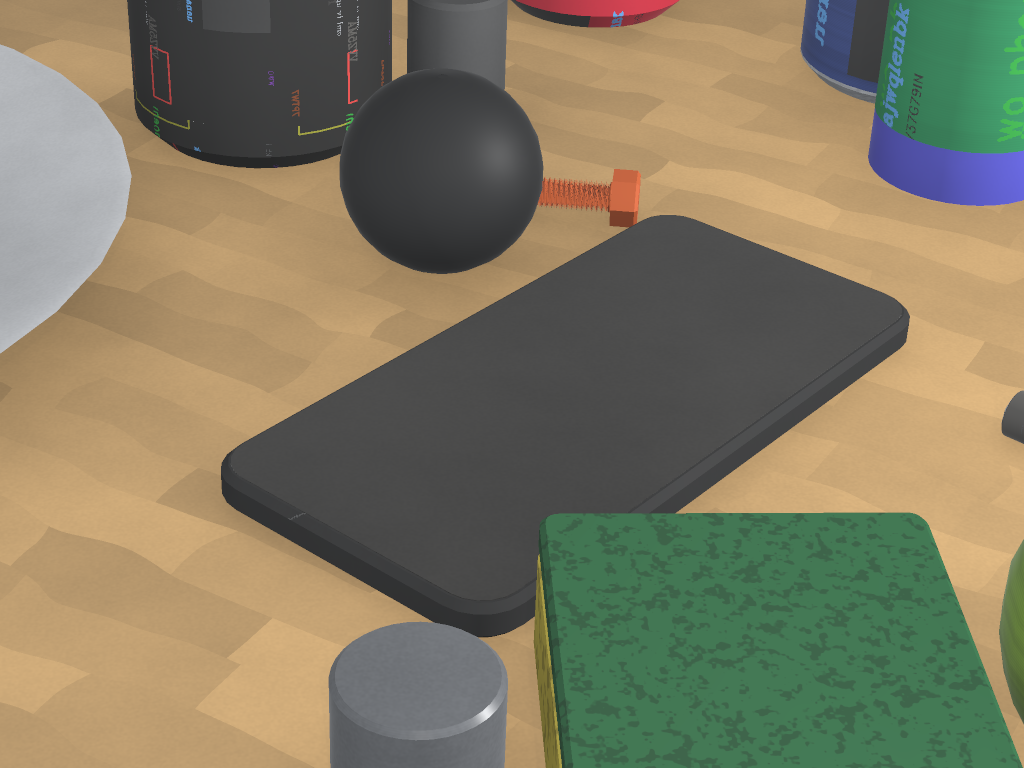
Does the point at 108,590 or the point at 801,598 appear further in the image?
the point at 108,590

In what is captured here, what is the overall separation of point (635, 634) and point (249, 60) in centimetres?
23.5

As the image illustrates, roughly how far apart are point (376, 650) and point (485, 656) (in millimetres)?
18

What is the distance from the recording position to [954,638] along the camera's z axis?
0.322 meters

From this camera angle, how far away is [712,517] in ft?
1.144

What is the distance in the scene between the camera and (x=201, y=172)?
0.522 m

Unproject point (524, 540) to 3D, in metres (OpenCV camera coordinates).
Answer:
(0.002, 0.029, 0.376)

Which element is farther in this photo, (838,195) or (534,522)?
(838,195)

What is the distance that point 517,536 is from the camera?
0.377 m

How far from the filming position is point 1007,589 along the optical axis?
32.4 cm

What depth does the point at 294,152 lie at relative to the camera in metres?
0.518

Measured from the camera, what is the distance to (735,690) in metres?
0.310

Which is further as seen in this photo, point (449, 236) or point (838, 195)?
point (838, 195)

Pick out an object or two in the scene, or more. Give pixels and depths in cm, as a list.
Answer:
- phone (561, 414): 41.3 cm
- ball (441, 170): 44.8 cm

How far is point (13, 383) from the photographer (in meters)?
0.432

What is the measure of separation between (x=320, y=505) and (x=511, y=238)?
0.352 ft

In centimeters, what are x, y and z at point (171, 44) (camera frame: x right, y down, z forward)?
(-8.6, -8.6, 50.7)

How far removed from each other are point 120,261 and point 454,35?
0.115 metres
